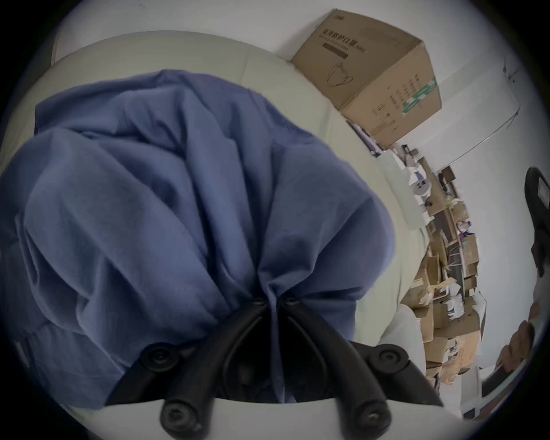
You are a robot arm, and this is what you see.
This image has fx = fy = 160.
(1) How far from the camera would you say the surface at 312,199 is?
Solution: Looks like 12.6 cm.
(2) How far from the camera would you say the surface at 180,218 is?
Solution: Looks like 9.5 cm.
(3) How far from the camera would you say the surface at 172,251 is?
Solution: Looks like 7.7 cm.
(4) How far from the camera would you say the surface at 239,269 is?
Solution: Looks like 10.6 cm.
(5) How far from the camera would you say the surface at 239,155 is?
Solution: Looks like 14.0 cm.
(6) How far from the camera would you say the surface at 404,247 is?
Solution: Looks like 31.6 cm.
